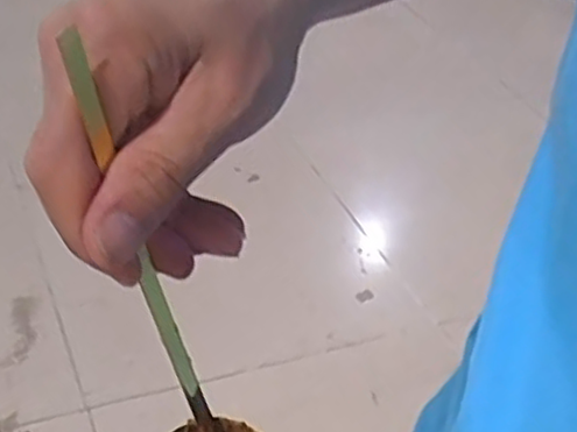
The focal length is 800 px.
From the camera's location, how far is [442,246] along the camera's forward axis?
7.034 feet

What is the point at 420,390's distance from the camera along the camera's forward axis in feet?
5.908

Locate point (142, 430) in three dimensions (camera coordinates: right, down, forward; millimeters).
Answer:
(-297, 438, 1569)

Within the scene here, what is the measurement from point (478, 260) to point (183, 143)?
6.427 feet

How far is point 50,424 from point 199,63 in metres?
1.449

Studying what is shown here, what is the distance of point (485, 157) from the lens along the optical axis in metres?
2.328

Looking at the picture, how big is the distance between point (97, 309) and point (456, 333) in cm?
85.1

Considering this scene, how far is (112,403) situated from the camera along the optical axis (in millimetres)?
1625

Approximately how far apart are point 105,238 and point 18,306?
1.685m

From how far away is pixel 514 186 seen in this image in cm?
238.2

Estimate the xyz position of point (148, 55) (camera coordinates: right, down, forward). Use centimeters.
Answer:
(-4.2, -4.8, 24.0)

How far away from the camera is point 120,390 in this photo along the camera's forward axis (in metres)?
1.662

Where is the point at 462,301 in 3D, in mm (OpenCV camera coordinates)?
(411, 212, 2020)

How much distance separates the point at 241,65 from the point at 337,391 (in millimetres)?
1565

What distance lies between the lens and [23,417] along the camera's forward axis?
1558mm

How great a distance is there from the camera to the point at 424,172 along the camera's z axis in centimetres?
217.4

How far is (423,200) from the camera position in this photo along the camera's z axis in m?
2.156
